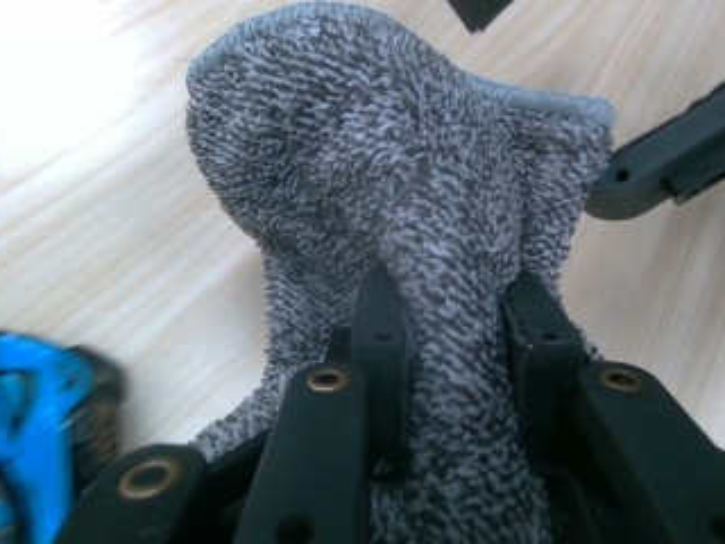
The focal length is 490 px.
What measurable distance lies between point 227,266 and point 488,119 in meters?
0.111

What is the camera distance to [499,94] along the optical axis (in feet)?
0.332

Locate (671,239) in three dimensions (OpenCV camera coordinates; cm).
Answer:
(13.3, -1.4, 20.2)

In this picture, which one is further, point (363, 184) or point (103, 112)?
point (103, 112)

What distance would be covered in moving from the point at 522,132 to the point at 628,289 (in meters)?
0.122

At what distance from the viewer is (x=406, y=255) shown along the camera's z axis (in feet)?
0.261

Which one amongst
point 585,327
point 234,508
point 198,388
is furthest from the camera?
point 585,327

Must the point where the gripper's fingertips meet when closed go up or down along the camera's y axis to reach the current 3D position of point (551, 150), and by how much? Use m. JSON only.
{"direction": "up", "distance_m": 0.032}

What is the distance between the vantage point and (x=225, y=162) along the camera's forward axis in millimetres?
92

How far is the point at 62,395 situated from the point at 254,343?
0.054 metres

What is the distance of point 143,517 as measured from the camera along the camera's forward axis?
2.09 inches

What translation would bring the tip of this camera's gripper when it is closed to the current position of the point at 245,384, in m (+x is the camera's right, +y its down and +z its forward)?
(-0.054, 0.028, 0.046)

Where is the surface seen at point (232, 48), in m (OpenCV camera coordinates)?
(-0.023, -0.040, 0.089)

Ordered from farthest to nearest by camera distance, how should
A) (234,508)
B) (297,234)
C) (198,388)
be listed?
(198,388) → (297,234) → (234,508)

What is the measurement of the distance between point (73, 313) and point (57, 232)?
32 millimetres

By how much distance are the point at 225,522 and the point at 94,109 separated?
0.186 metres

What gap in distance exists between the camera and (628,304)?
185 millimetres

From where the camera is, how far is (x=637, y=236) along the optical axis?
0.657 feet

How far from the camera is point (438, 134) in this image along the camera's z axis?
8.5 cm

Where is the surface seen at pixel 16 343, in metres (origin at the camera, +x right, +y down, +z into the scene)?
(-0.094, 0.019, 0.140)

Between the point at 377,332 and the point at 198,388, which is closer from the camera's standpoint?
the point at 377,332

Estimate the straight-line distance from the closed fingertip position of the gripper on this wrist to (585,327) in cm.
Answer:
9.5

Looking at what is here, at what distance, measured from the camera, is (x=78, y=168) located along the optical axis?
18.6 cm

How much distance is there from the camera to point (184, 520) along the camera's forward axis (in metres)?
0.054

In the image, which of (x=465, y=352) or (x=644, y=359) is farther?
(x=644, y=359)

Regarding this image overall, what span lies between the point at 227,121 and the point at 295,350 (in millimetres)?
46

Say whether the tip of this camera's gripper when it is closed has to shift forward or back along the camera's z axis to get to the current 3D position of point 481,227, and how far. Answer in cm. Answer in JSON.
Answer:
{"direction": "back", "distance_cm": 3.0}
